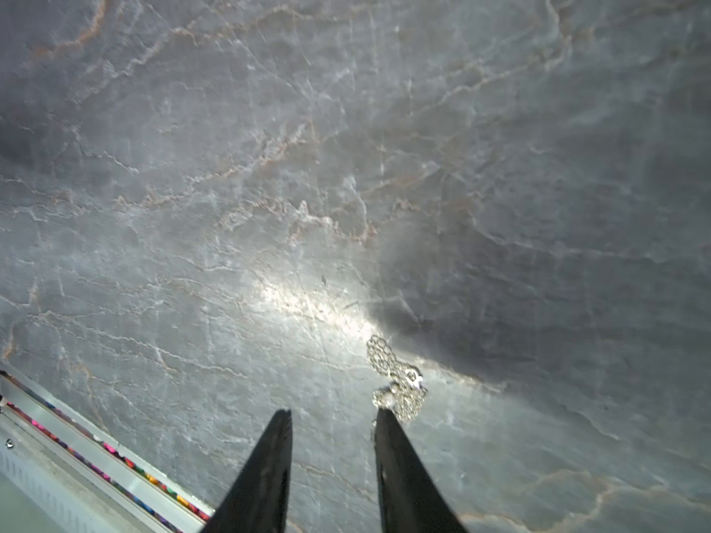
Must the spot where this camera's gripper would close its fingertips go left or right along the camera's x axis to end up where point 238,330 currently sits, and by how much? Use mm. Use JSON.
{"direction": "left", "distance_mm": 59}

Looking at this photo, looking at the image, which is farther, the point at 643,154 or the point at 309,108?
the point at 309,108

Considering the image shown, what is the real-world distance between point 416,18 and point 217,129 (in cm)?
10.2

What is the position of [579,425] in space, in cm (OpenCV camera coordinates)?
(8.5, 5.7, 12.4)

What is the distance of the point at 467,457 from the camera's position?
5.47 inches

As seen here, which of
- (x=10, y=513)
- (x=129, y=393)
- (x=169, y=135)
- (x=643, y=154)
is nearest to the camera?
(x=643, y=154)

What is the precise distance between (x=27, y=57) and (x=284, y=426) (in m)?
0.282

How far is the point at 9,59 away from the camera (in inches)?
7.25

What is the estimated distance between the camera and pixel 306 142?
0.135 metres

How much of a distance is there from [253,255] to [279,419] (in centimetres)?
8.8

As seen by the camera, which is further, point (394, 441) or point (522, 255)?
point (522, 255)

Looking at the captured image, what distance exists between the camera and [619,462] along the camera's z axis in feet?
0.403

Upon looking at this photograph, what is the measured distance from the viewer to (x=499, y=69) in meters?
0.111

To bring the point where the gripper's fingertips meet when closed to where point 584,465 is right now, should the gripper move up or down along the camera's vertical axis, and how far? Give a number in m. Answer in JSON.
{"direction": "down", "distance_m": 0.024}

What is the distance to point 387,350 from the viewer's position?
14.1 cm

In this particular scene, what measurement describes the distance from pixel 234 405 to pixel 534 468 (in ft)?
0.496

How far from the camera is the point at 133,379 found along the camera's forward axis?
19.8 centimetres

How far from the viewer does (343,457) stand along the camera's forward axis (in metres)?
0.158

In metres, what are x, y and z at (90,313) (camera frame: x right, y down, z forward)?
(-0.192, 0.032, 0.200)

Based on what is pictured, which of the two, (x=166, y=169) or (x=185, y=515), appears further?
(x=185, y=515)

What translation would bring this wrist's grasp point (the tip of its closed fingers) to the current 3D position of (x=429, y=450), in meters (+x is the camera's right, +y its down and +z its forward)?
(0.041, 0.031, 0.048)

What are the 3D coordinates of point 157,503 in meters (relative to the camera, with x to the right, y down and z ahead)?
(-0.151, 0.168, 0.218)

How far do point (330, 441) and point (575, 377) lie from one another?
113 millimetres

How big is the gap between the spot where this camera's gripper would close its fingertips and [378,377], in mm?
52

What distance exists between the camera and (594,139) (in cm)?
10.7

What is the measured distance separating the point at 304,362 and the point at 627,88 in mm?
160

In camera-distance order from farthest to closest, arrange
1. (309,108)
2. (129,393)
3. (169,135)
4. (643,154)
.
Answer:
(129,393) → (169,135) → (309,108) → (643,154)
